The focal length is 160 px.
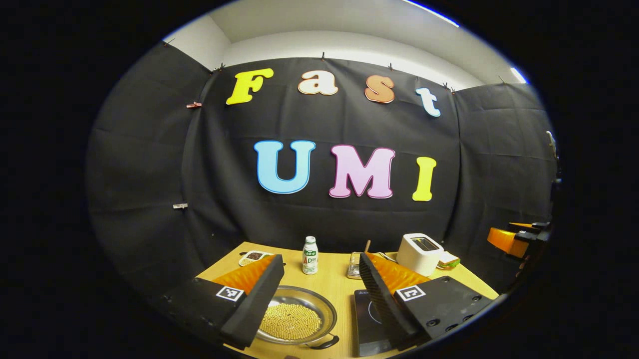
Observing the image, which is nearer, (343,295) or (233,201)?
(343,295)

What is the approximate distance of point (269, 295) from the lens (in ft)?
0.296

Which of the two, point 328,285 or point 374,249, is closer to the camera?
point 328,285

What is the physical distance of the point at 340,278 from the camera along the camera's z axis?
540 millimetres

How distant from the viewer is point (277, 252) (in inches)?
29.32

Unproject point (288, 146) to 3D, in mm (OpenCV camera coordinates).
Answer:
(-160, -209, 792)

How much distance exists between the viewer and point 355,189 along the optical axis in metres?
0.786

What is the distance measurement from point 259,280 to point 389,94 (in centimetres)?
102.2

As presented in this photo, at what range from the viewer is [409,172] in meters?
0.780

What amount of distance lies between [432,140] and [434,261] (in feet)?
2.448

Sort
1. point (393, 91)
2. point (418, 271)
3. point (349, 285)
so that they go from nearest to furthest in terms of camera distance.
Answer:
point (418, 271) < point (349, 285) < point (393, 91)

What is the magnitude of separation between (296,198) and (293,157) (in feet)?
0.768

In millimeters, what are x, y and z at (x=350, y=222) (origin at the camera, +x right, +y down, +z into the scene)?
(162, 239, 791)

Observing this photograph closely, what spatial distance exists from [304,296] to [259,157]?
2.471ft

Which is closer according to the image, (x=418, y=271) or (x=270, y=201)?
(x=418, y=271)

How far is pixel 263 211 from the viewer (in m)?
0.805

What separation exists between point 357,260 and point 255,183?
0.649 metres

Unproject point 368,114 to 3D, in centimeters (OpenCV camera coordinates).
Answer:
(26.0, -41.0, 75.3)

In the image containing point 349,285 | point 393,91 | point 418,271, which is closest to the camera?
point 418,271

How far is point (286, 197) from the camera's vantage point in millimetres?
805

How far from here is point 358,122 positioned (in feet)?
2.496

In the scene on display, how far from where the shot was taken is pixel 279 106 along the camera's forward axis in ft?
2.549

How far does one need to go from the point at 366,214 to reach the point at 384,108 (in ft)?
2.173
